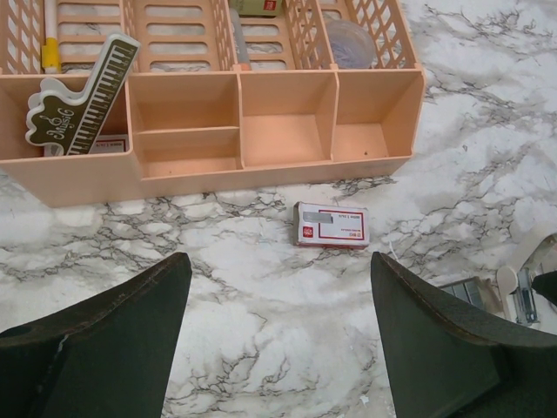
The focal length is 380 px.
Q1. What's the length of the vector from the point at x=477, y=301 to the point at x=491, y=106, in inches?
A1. Estimated: 9.5in.

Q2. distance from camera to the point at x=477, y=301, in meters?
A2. Maybe 0.357m.

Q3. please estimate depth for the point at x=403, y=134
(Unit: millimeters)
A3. It's 362mm away.

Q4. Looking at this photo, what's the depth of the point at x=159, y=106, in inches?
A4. It's 12.0in away.

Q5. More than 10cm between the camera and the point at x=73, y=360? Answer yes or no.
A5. no

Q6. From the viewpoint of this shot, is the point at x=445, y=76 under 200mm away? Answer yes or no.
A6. no

